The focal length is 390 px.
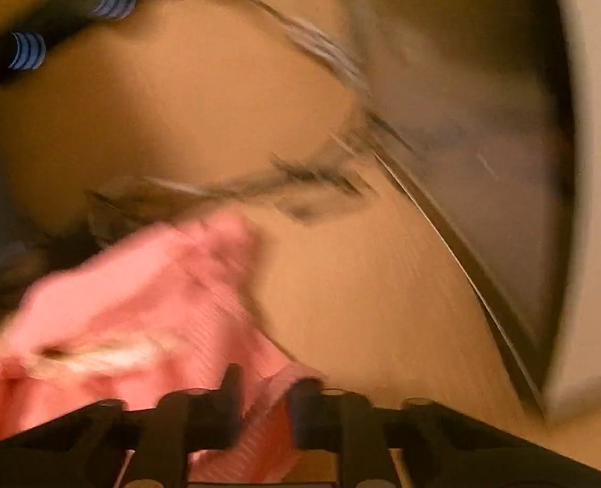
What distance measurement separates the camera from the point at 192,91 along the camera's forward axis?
1.539ft

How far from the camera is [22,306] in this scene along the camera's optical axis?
1.447ft

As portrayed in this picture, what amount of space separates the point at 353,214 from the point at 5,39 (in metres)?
0.552

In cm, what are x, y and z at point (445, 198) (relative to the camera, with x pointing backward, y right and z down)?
(-31.5, 12.1, -3.9)

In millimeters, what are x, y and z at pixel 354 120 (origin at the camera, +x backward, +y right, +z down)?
(-485, 70, -157)

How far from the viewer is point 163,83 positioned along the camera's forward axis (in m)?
0.462

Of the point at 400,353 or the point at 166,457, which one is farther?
the point at 400,353

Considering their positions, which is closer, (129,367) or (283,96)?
(129,367)

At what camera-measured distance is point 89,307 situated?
1.093 ft

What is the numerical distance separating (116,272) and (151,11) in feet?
1.092

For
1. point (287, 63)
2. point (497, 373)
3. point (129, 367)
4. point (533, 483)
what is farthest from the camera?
point (287, 63)

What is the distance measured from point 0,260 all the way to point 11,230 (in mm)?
45

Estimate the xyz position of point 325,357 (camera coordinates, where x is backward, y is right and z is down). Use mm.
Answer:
(-268, 18, 78)

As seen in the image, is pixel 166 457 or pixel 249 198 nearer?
pixel 166 457

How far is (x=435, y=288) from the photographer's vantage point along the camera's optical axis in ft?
1.003

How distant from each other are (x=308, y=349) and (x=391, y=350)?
60 mm

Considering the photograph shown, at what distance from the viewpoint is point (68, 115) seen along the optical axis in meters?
0.471

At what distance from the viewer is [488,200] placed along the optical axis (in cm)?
22.3

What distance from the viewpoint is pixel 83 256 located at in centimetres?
50.0

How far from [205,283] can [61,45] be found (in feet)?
1.336

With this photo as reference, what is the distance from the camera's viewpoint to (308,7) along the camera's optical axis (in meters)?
0.418

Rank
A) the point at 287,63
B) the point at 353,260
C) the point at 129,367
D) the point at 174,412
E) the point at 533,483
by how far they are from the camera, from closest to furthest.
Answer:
the point at 533,483 → the point at 174,412 → the point at 129,367 → the point at 353,260 → the point at 287,63

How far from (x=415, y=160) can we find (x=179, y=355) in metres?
0.285
